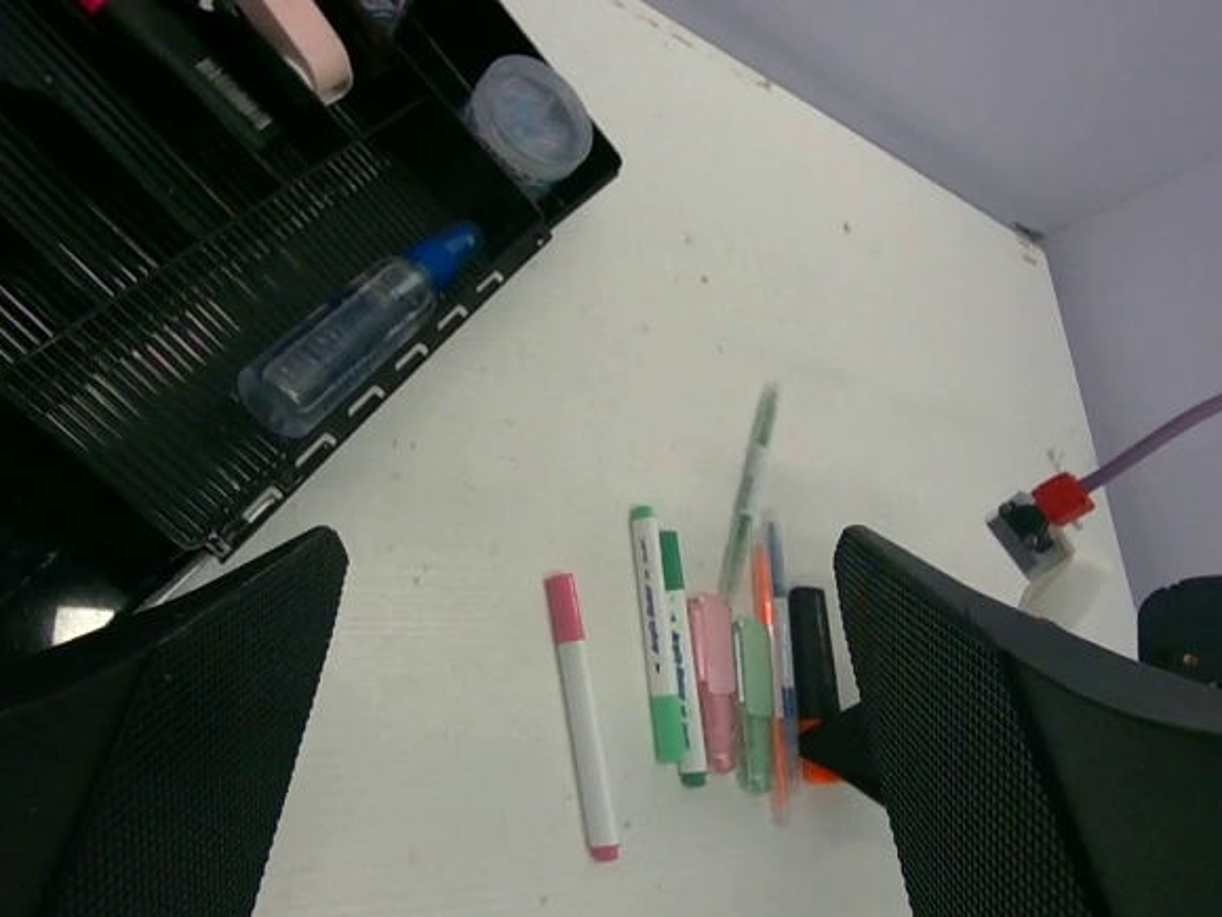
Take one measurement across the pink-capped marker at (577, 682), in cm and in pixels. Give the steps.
True size: about 12.3 cm
Edges: (559, 574), (607, 861)
Size in pixels = sqrt((607 - 559)^2 + (861 - 574)^2) = 291 px
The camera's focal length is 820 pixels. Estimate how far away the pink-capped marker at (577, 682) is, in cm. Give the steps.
Distance from the camera = focal length * true size / size in pixels = 820 * 12.3 / 291 = 34.7 cm
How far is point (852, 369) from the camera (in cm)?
58.3
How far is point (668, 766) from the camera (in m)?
0.39
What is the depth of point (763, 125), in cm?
60.8
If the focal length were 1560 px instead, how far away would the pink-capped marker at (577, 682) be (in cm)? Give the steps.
Distance from the camera = focal length * true size / size in pixels = 1560 * 12.3 / 291 = 65.9 cm
